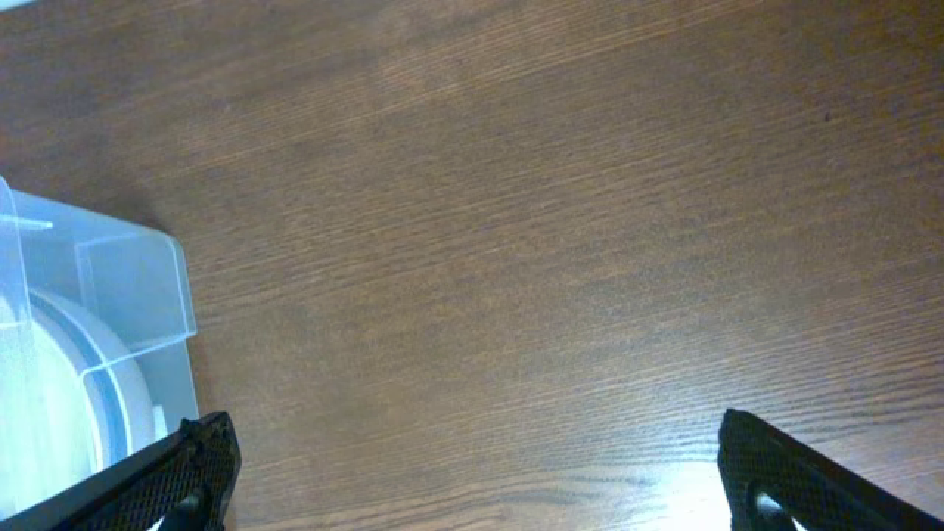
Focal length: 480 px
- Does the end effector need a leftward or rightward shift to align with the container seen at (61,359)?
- Left
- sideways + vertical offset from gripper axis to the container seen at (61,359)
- 0.216 meters to the left, then 0.079 meters down
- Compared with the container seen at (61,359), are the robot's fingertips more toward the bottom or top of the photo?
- Bottom
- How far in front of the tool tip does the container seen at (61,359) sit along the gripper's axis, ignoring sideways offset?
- 0.134 meters
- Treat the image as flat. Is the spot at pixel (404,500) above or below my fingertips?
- Below
